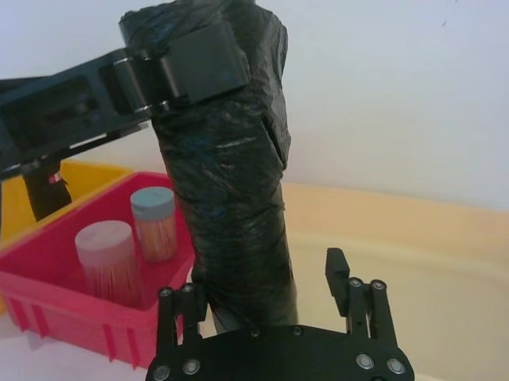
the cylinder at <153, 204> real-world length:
9.1 centimeters
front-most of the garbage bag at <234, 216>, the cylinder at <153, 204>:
The garbage bag
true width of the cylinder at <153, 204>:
4.3 centimeters
